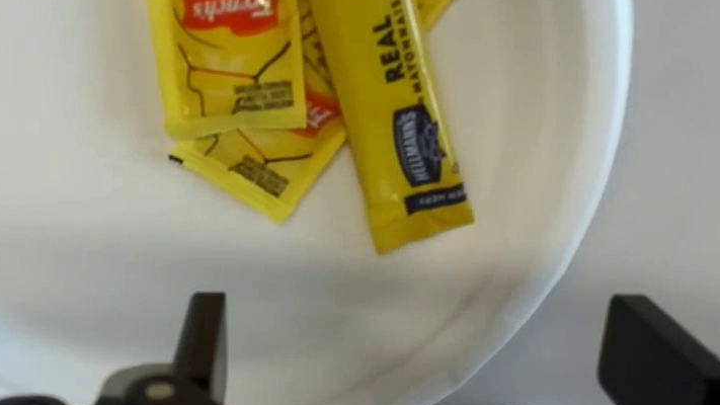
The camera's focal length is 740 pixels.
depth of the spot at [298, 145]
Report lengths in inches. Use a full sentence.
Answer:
Looking through the camera, the spot at [298, 145] is about 8.1 inches away.
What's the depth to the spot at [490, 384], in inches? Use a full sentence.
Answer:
From the lens, the spot at [490, 384] is about 9.8 inches away.
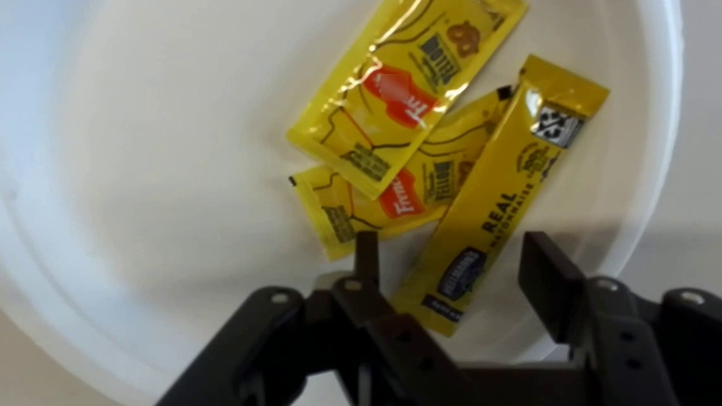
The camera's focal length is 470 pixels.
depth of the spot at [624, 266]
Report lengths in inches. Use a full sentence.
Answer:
Looking through the camera, the spot at [624, 266] is about 7.4 inches away.
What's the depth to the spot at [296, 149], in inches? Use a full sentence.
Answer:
From the lens, the spot at [296, 149] is about 6.3 inches away.
